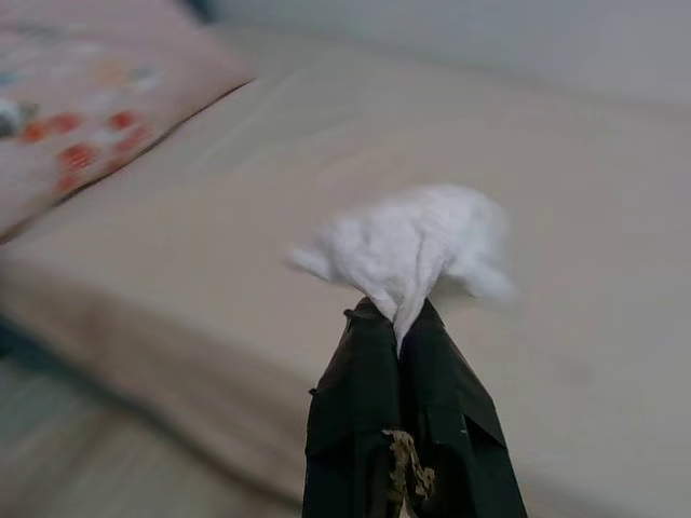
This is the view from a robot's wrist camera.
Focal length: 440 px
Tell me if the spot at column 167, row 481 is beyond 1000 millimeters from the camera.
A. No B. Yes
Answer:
A
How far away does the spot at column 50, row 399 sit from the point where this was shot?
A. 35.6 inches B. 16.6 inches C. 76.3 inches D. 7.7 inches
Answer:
A
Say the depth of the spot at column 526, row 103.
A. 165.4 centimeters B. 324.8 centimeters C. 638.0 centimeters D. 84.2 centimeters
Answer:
D
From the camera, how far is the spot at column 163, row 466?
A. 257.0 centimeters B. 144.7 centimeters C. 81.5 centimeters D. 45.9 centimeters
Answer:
C
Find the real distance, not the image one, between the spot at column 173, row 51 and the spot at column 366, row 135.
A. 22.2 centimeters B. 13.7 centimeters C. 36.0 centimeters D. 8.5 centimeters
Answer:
C
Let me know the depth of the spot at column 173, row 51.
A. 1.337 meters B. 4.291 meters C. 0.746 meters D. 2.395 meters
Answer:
C
